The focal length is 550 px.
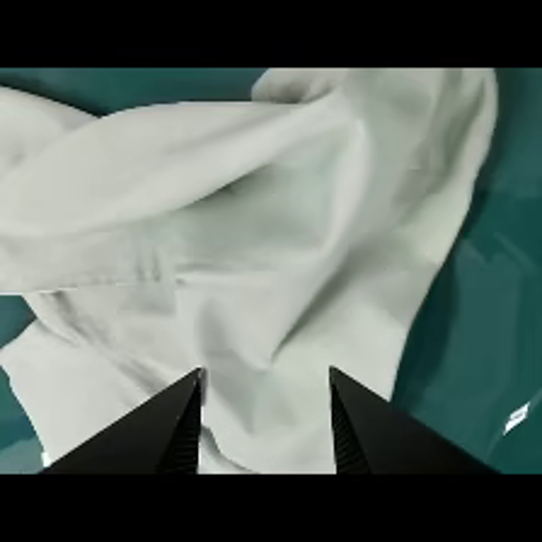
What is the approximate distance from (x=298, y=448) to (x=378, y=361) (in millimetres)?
79

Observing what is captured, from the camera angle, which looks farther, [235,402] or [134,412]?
[235,402]

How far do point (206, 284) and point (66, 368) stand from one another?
15.1 centimetres

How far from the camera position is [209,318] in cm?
33.7

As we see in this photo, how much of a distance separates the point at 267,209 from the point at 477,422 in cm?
16.1

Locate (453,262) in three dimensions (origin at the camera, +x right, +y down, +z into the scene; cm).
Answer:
(11.1, -2.0, 28.1)

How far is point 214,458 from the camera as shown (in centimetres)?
37.3

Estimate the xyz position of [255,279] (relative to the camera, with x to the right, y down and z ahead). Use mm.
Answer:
(11, -12, 316)

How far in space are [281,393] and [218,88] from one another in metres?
0.18

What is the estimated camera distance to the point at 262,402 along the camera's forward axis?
0.34 m

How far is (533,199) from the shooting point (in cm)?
25.6

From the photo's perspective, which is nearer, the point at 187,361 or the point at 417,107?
the point at 417,107

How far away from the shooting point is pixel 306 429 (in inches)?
13.18

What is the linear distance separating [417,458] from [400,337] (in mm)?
189

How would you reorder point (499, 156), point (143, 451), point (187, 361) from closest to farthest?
point (143, 451) < point (499, 156) < point (187, 361)

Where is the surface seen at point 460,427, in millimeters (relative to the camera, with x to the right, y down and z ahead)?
(123, 69, 302)

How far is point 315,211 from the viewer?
0.29 meters

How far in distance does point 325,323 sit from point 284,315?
0.077 ft

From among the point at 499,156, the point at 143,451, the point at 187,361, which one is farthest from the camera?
the point at 187,361

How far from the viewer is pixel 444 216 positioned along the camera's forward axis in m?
0.27

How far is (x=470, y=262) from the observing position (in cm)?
27.7

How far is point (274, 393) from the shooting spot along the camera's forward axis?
1.103 feet

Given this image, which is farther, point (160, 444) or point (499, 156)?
point (499, 156)
